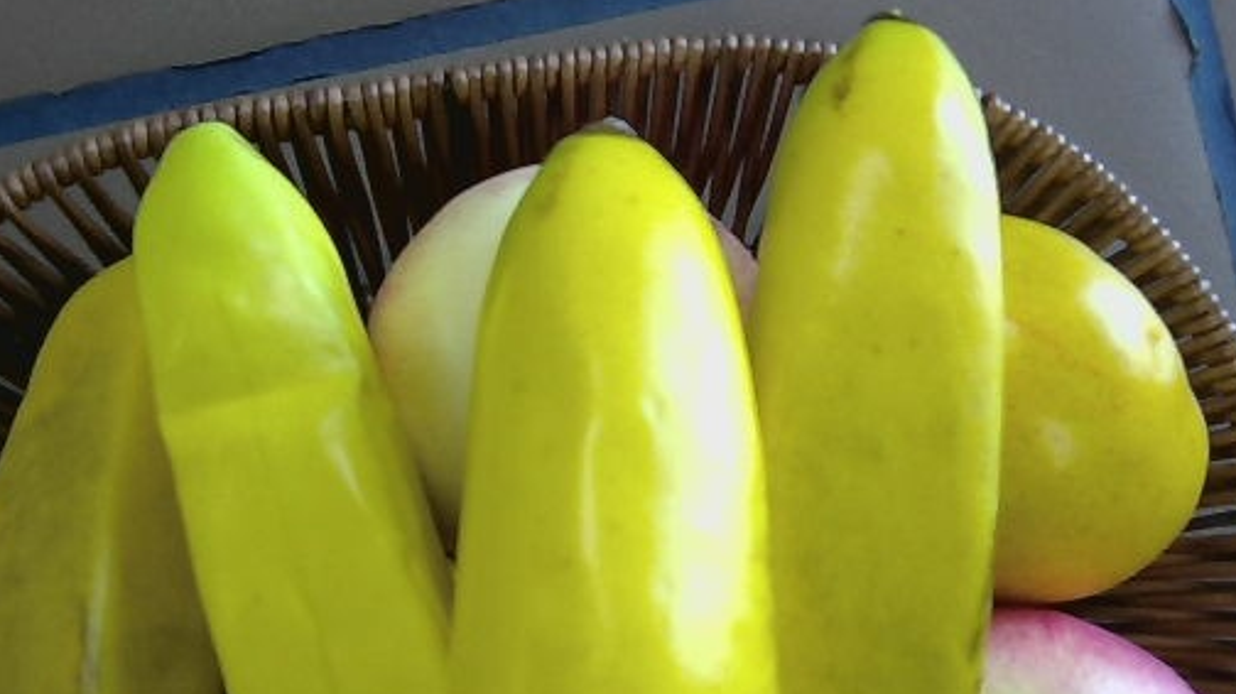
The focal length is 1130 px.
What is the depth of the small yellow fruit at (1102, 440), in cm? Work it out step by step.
True size: about 5.9 cm
Edge pixels: (1099, 591), (1106, 262)
Size in pixels = sqrt((1106 - 1099)^2 + (591 - 262)^2) = 329 px
Distance = focal length * true size / size in pixels = 1130 * 5.9 / 329 = 20.3 cm
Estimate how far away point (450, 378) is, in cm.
18.4
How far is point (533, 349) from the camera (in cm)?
15.0
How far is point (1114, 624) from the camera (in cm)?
25.1
